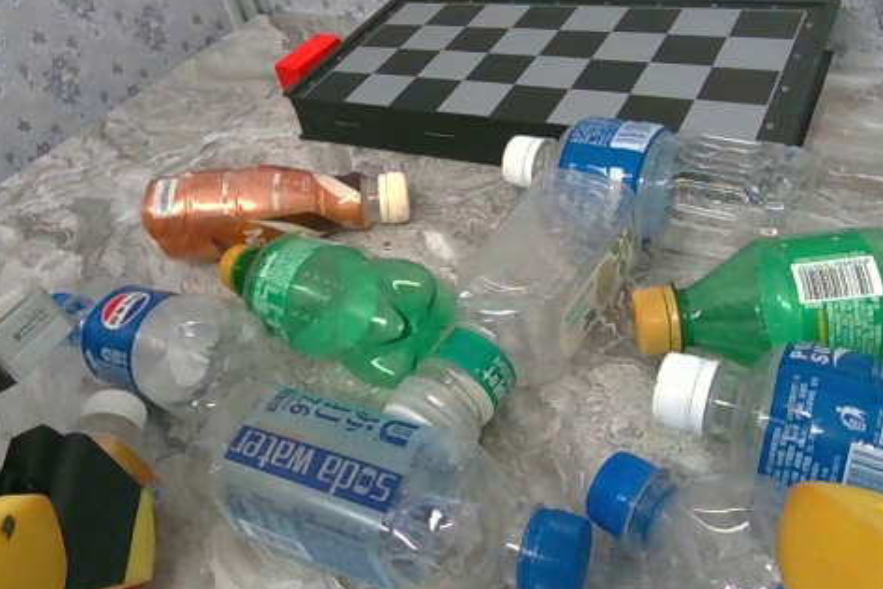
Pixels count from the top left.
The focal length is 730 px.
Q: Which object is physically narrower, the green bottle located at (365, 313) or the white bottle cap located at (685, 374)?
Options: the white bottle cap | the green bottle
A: the white bottle cap
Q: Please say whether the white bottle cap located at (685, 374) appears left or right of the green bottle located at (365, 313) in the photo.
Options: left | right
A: right
